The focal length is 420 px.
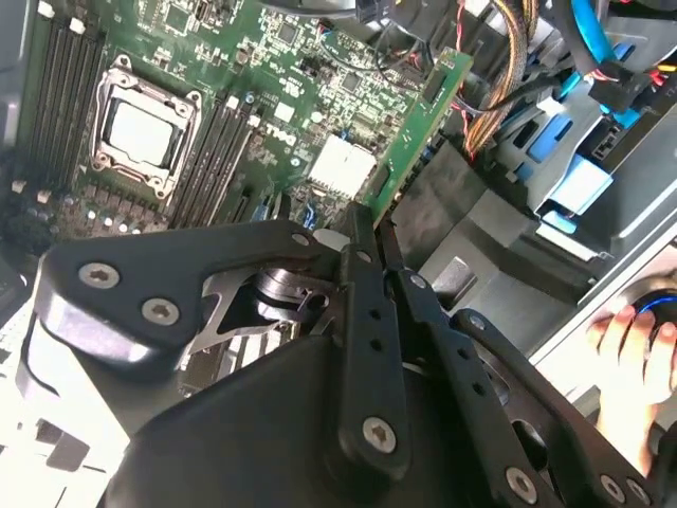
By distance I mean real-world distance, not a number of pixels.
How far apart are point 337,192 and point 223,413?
12.62 inches

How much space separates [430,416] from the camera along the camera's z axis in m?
0.08

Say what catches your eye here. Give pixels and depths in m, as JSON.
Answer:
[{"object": "ram", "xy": [418, 121], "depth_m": 0.159}]

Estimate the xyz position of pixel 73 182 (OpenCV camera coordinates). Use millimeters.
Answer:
(-231, -60, 365)

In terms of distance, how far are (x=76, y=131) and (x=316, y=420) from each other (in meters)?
0.36

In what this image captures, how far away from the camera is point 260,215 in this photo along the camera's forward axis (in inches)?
14.91

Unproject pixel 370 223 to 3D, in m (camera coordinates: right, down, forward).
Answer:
(0.012, -0.010, 0.153)

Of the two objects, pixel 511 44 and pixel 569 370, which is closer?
pixel 511 44

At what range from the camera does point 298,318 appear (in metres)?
0.12

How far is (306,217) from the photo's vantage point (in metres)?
0.38

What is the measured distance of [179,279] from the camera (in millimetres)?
83

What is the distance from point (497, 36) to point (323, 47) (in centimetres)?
12.8

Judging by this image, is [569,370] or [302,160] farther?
[569,370]

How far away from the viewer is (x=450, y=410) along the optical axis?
82 mm

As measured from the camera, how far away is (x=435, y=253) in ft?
0.90

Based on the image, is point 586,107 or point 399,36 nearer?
point 586,107

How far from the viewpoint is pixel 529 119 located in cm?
27.4

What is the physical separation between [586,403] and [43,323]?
714 mm
